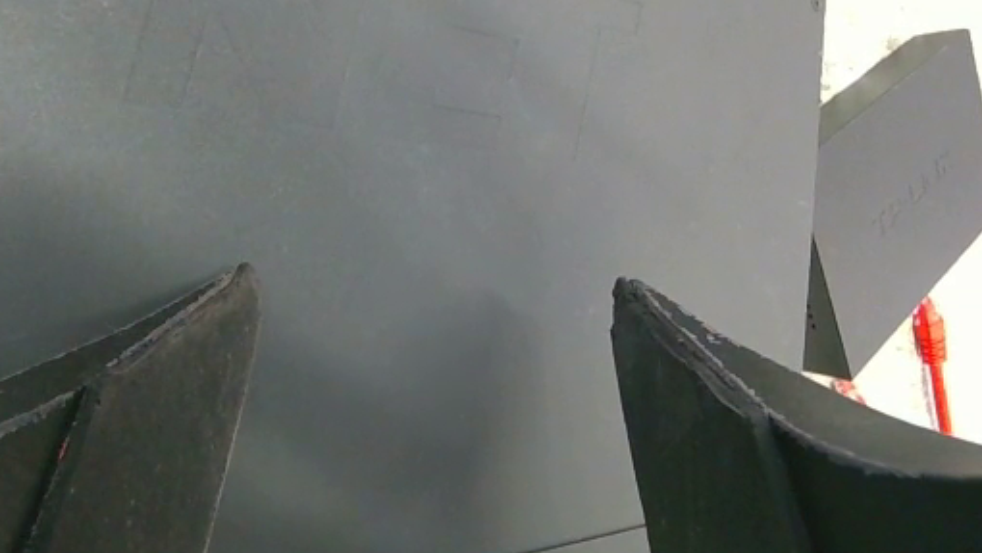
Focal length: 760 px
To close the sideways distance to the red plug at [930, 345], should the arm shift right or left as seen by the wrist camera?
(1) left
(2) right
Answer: 2
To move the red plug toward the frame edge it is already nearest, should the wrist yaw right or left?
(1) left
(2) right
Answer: 1
